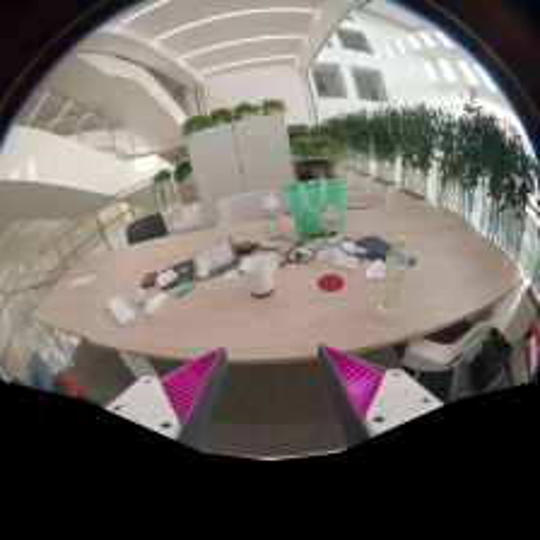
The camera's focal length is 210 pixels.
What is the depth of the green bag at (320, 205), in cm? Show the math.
True size ≈ 23.8 cm
Opposite edges: (292, 209), (343, 203)
Size in the image = √((343 - 292)² + (209 - 203)²) = 51 px
Distance from the camera = focal length × true size / size in the image = 210 × 23.8 / 51 = 98.0 cm
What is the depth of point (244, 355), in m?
0.498
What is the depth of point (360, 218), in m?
1.117
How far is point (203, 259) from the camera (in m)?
0.953
